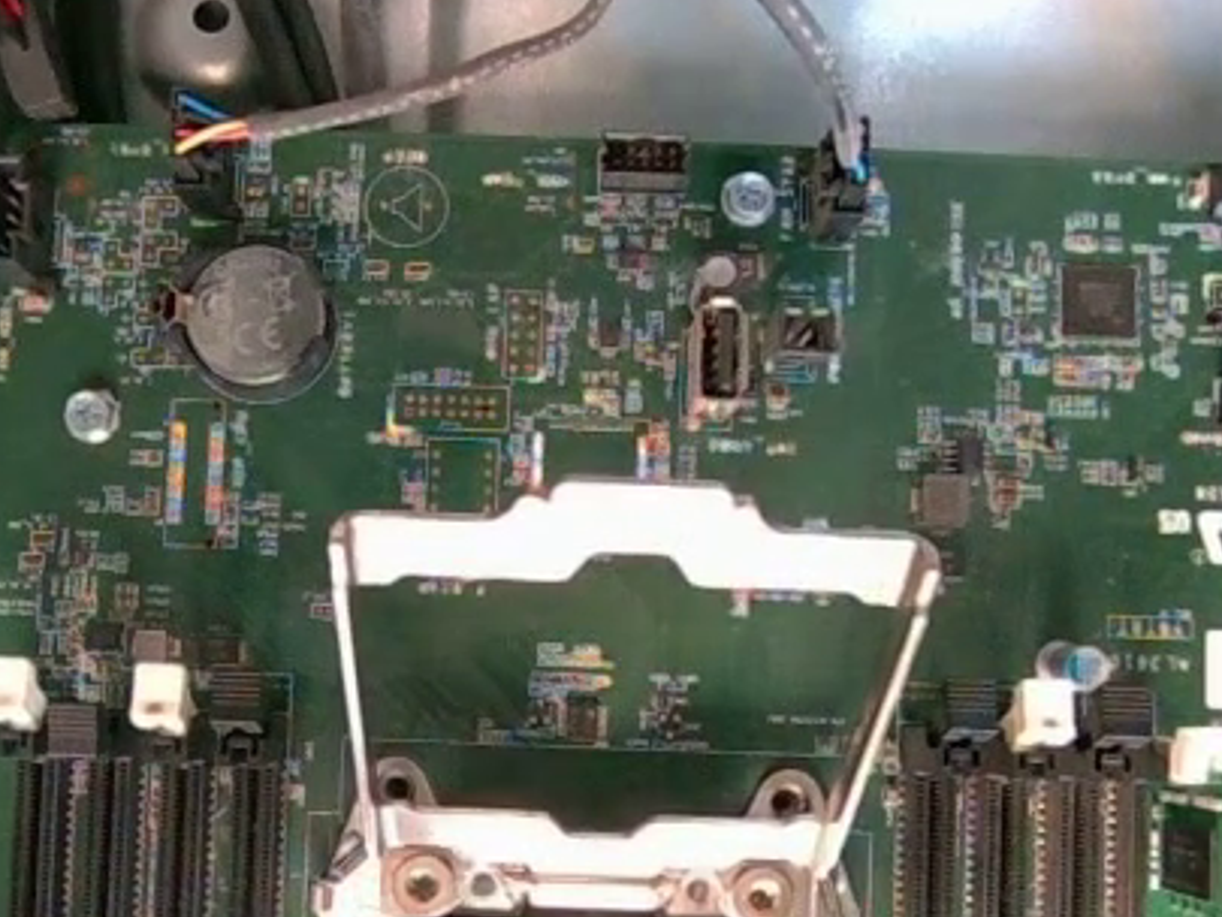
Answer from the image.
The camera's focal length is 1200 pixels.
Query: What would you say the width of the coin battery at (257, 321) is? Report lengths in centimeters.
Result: 2.1 centimeters
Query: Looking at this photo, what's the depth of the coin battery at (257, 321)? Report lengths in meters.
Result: 0.168 meters
